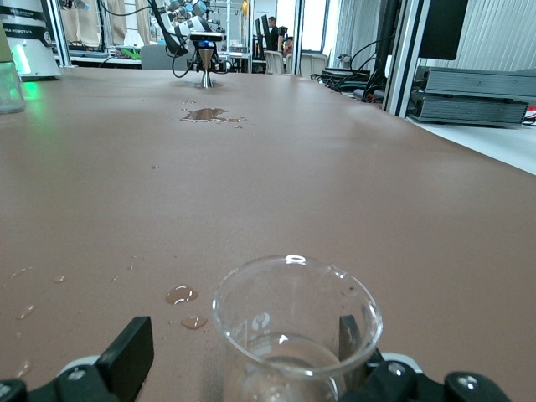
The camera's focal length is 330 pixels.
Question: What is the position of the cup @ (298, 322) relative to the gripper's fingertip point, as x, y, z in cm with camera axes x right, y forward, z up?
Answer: 2.6, 1.1, -0.5

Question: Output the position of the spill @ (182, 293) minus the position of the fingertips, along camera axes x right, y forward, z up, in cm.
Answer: -4.0, 2.4, 0.7

